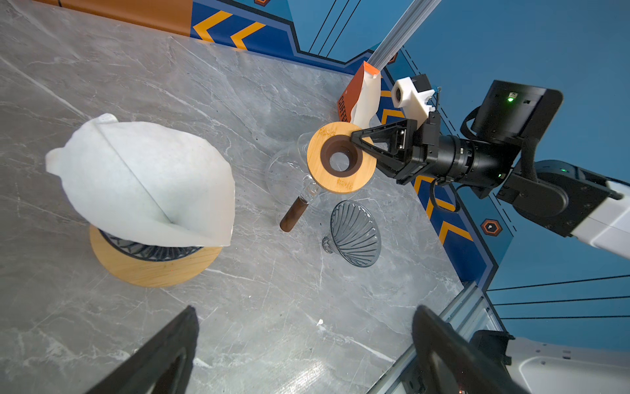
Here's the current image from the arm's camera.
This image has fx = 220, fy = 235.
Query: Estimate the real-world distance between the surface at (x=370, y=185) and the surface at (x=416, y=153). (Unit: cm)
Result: 31.2 centimeters
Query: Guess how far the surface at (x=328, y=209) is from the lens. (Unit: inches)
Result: 18.8 inches
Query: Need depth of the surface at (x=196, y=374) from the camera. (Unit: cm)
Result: 26.7 centimeters
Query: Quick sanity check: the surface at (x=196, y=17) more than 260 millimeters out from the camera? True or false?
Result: true
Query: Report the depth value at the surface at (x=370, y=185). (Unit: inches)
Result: 23.0 inches
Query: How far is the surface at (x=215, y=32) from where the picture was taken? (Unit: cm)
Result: 51.6 centimeters
